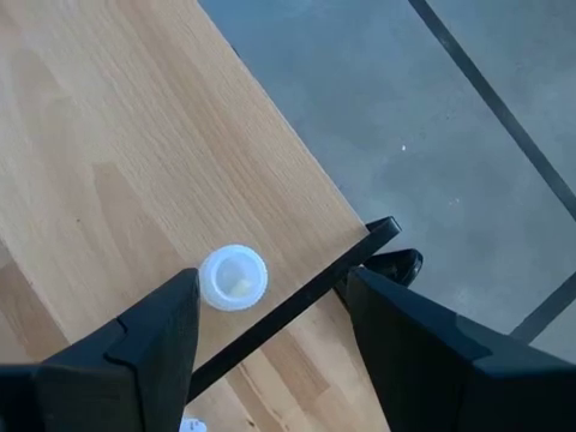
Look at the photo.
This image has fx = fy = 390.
finger-to-white bottle @ (234, 277) gap - 3 inches
